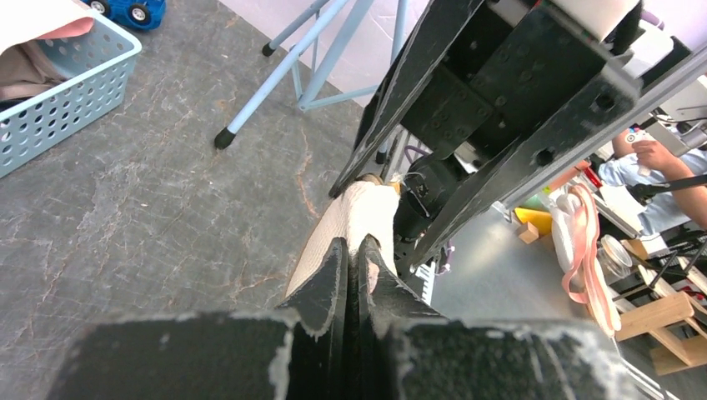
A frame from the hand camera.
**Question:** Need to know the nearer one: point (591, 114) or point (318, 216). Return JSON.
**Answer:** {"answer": "point (591, 114)"}

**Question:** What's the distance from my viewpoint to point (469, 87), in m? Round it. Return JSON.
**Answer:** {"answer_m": 0.19}

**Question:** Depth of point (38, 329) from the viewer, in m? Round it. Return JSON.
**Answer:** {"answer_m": 0.27}

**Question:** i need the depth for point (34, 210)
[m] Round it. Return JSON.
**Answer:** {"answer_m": 0.31}

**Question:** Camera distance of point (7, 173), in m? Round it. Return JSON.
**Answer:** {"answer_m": 0.31}

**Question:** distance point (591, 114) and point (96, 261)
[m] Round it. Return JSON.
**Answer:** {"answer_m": 0.38}

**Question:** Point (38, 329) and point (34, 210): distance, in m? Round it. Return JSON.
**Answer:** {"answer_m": 0.11}

